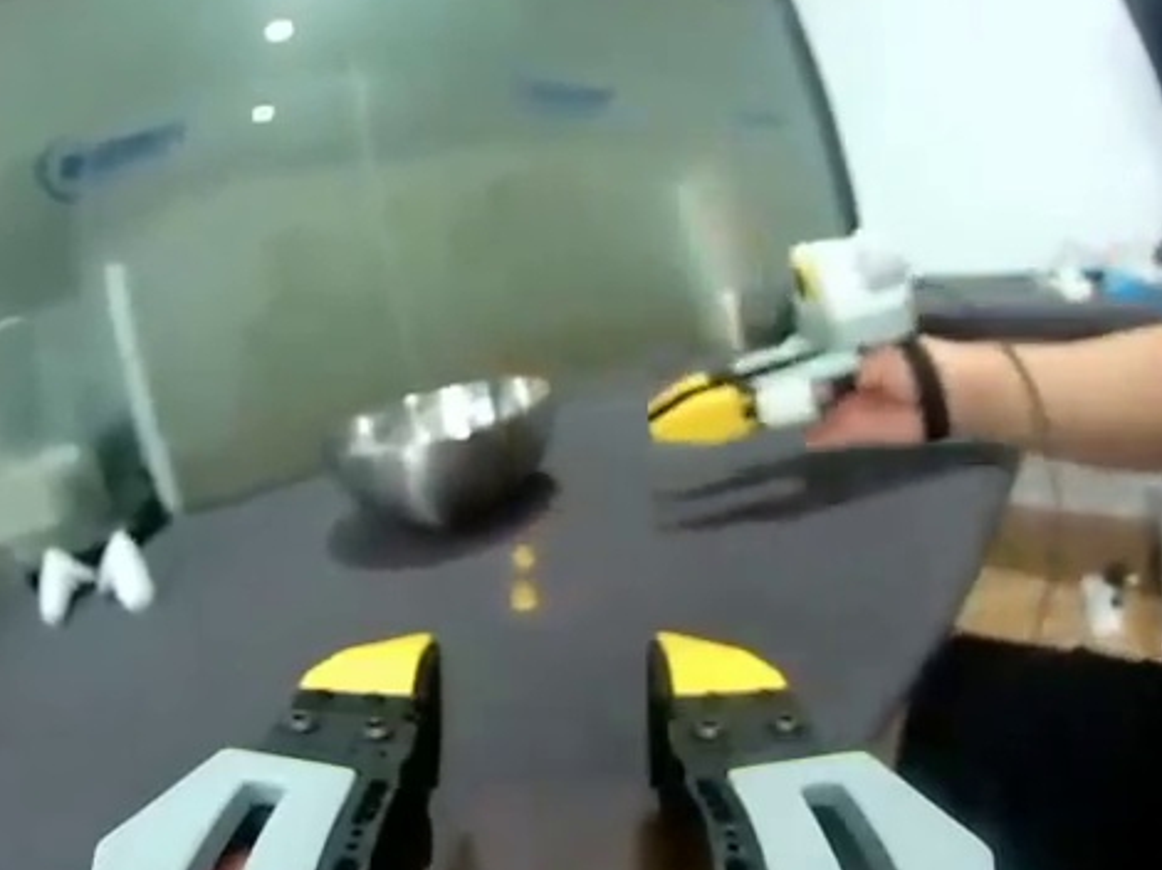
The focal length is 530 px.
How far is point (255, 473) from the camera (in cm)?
66.4
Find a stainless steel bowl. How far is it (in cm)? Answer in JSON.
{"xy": [448, 446], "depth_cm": 33.6}
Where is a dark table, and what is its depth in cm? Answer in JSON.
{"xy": [233, 656], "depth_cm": 25.8}
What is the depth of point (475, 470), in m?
0.357
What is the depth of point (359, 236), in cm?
71.1
